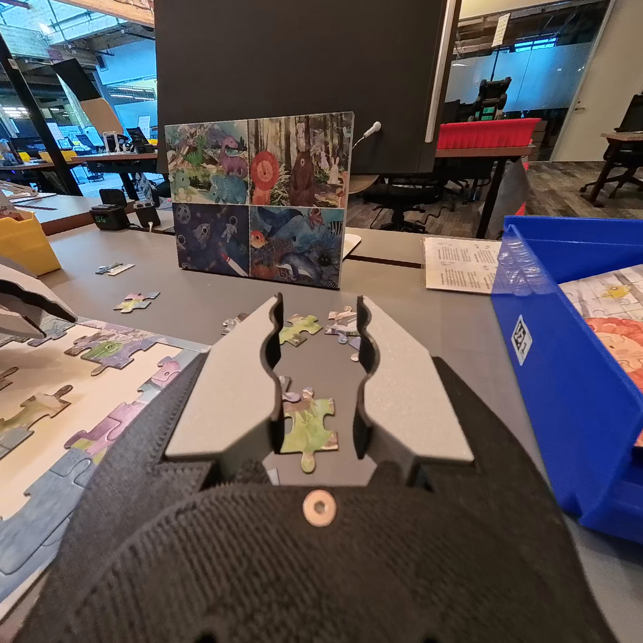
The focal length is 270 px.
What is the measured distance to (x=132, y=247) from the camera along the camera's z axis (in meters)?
0.599

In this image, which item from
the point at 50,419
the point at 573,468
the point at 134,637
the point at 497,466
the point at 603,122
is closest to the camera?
the point at 134,637

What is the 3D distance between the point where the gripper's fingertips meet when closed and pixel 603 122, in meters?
7.603

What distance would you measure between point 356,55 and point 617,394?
44.0cm

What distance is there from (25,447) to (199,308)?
0.693 ft

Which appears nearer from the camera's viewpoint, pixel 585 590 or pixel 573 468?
pixel 585 590

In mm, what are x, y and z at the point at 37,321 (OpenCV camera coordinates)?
(-306, 0, 290)

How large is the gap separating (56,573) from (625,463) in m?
0.190

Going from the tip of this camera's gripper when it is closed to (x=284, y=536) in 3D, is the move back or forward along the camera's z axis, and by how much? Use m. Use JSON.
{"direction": "back", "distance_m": 0.107}

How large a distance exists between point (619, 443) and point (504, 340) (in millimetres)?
191

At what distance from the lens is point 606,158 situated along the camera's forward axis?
318.9 cm

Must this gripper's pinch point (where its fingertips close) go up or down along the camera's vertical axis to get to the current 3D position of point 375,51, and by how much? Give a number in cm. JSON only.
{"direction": "up", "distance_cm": 32.1}

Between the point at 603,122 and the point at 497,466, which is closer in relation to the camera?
the point at 497,466

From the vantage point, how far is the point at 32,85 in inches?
177.34

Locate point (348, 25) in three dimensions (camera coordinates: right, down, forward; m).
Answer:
(0.034, -0.371, 0.338)

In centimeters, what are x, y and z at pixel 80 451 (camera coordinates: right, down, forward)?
(-18.9, 10.2, 21.1)

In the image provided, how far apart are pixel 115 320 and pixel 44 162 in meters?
4.602

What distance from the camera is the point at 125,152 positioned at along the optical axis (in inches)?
89.62

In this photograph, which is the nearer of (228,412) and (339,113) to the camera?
(228,412)

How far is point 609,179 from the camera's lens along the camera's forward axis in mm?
3435

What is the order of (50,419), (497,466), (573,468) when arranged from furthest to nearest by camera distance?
1. (50,419)
2. (573,468)
3. (497,466)

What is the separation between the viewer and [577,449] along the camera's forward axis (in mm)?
148

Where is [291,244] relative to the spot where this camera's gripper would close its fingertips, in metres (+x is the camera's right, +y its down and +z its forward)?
(-0.044, -0.100, 0.252)

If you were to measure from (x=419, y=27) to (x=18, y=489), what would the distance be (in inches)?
22.86

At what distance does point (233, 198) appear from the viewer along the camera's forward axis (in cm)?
41.5

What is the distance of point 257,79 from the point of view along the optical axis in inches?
15.40

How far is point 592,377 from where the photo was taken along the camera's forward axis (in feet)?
0.449
